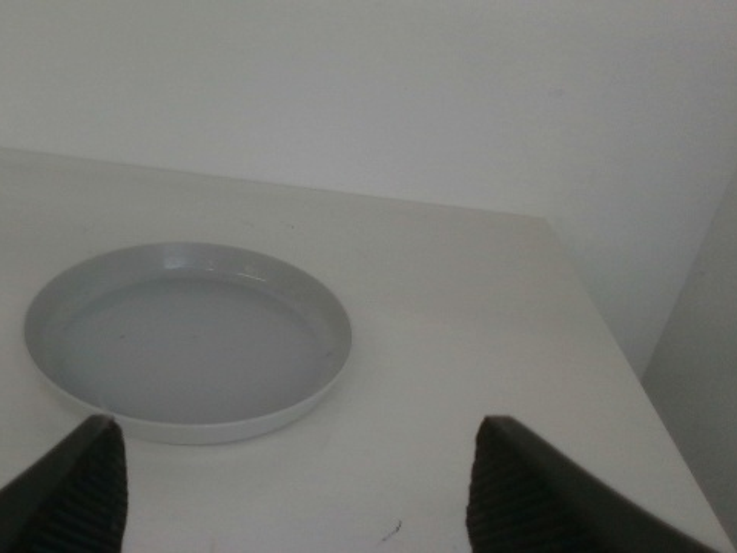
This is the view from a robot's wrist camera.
The forward offset of the grey bowl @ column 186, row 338 from the gripper's fingertips along the approach axis is 10.9 inches.
With the gripper as reference, the grey bowl sits to the left.
